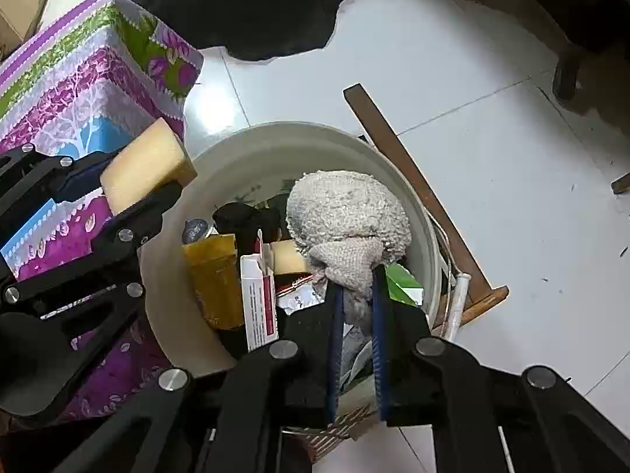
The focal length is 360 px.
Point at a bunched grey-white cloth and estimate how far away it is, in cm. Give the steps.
Location: (349, 217)
Opposite edges: (286, 218), (388, 265)
Size in the image = √((388 − 286)² + (265 − 218)²) = 112 px
Actual size ≈ 5.8 cm
Depth = focal length × actual size / size in the image = 360 × 5.8 / 112 = 18.6 cm
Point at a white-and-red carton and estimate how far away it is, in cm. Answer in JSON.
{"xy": [259, 299], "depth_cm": 25.9}
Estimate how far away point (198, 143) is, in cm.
84.0
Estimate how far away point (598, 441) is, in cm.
4.5
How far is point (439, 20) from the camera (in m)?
0.985
